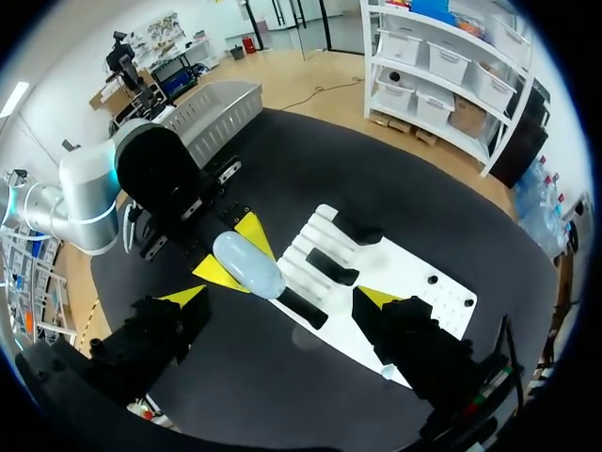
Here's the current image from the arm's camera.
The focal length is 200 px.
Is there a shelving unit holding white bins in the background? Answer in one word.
Yes
What's the depth to the surface at (241, 168)? Roughly is fine. Reply in plain English.
The camera's distance to the surface at (241, 168) comes out to 0.37 m.
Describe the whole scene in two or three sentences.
A white robot arm with a black gripper and yellow fingertips holds a smooth pale blue oval object over a dark table. On the table are a white board with black parts and a pale grey basket, and another black gripper with yellow tips reaches in from the bottom of the view. Behind the table is a bright room with a light wood-coloured floor and white shelves of bins.
What's the range from the camera to the case located at (248, 264)? Roughly is fine. Reply in plain English.
The camera's distance to the case located at (248, 264) comes out to 0.11 m.
Depth to the surface at (352, 132), please. Roughly is fine. Reply in plain English.
The estimated depth of the surface at (352, 132) from the camera is 0.36 m.
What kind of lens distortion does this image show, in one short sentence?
It has a wide fisheye look, with curved lines and dark corners.
